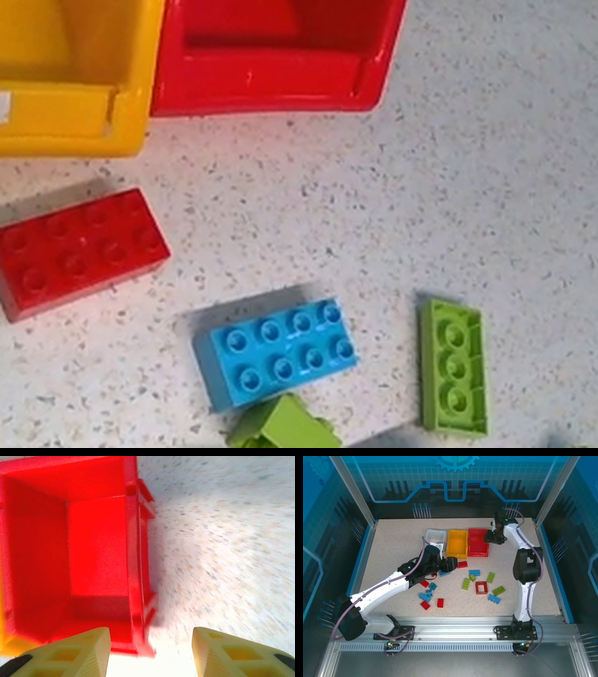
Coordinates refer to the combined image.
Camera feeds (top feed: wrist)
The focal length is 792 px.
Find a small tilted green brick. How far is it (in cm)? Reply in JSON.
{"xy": [284, 438], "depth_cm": 30.0}
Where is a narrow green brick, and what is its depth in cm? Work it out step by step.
Position in the image: (455, 366)
Edge pixels: (449, 302), (455, 433)
Size in pixels = √((455 − 449)² + (433 − 302)²) = 131 px
Real size ≈ 6.4 cm
Depth = focal length × real size ÷ size in pixels = 792 × 6.4 ÷ 131 = 38.7 cm
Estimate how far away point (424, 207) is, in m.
0.423
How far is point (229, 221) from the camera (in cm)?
35.7
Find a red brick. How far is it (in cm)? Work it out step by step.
Position in the image: (74, 252)
Edge pixels: (58, 209), (89, 293)
Size in pixels = √((89 − 58)² + (293 − 209)²) = 90 px
Real size ≈ 3.4 cm
Depth = focal length × real size ÷ size in pixels = 792 × 3.4 ÷ 90 = 29.9 cm
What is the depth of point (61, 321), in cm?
30.3
